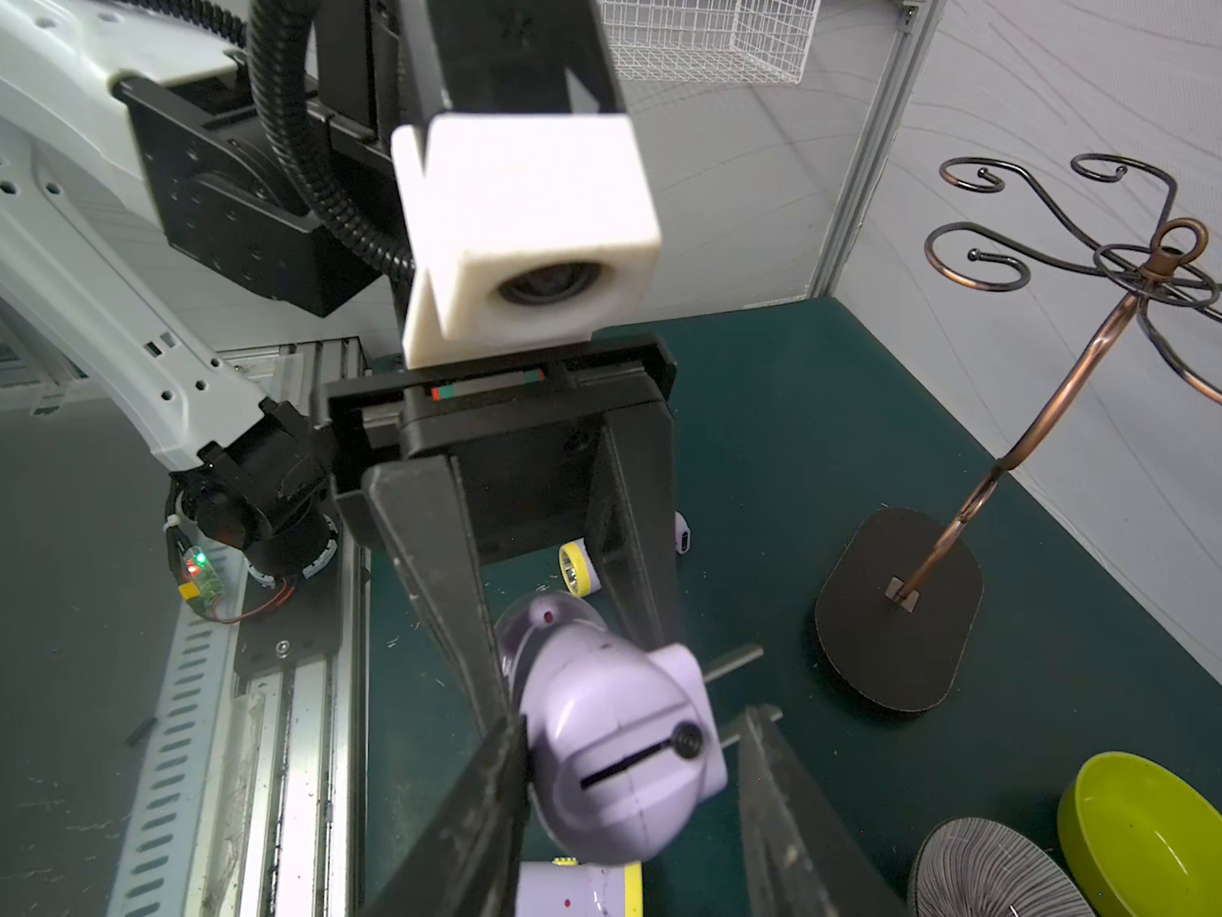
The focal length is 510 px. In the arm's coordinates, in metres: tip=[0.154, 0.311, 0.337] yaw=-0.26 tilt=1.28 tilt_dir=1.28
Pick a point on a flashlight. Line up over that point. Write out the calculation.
Flashlight: at (614, 761)
Going straight down, the gripper lands at: (627, 745)
Gap right in the image ≈ -0.002 m
Gap up in the image ≈ -0.001 m
Image right, in the arm's axes = (cos(yaw), sin(yaw)) = (cos(-0.26), sin(-0.26)) = (0.966, -0.257)
Image up, in the arm's axes = (-sin(yaw), cos(yaw)) = (0.257, 0.966)
Move = gap right × image right + gap up × image up = -0.002 × (0.966, -0.257) + (-0.001) × (0.257, 0.966) = (-0.002, 0.000) m
New position = tip + move = (0.154, 0.311) + (-0.002, 0.000) = (0.152, 0.311) m
Distance to move = √((-0.002)² + 0.000²) = 0.002 m
Lined up already (within 0.02 m)? 0.002 < 0.02, so yes
